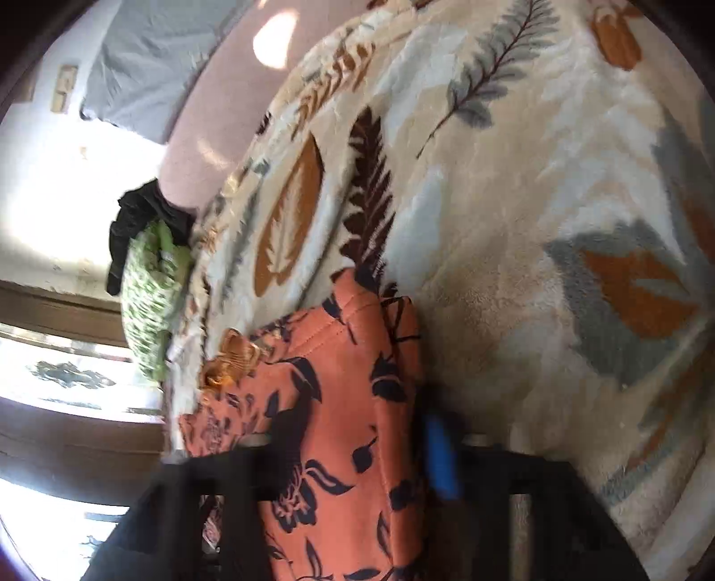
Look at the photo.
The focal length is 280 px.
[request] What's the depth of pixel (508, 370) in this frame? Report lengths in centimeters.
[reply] The z-distance from the camera to pixel (508, 370) is 9.3 cm.
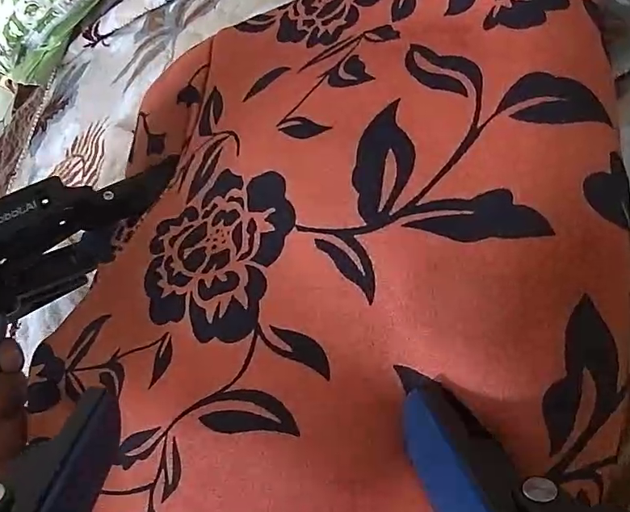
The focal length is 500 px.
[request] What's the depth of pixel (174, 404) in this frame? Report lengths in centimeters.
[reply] The z-distance from the camera to pixel (174, 404) is 15.3 cm.
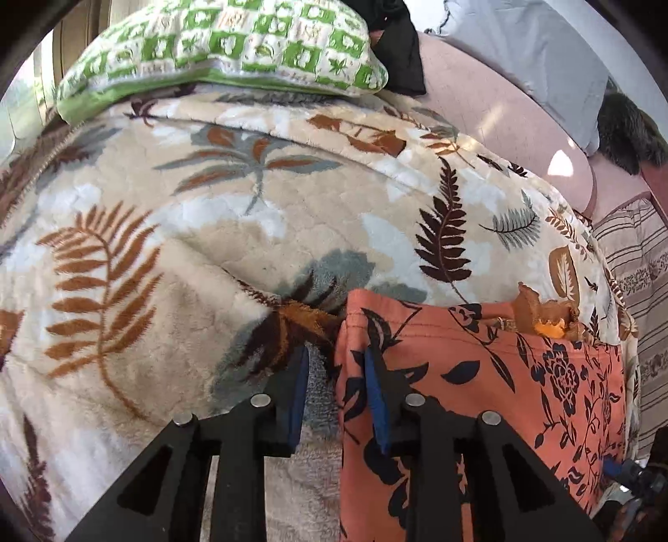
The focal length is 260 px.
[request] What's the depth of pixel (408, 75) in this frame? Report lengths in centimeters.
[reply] The z-distance from the camera to pixel (408, 75) is 31.3 cm.
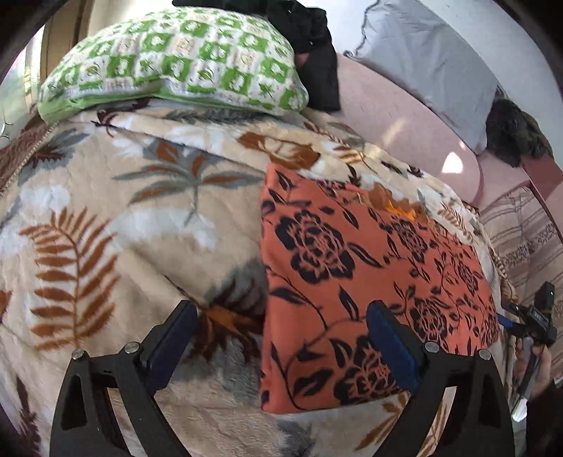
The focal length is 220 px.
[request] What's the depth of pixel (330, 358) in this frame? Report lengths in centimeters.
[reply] The z-distance from the camera to pixel (330, 358) is 12.9 cm.
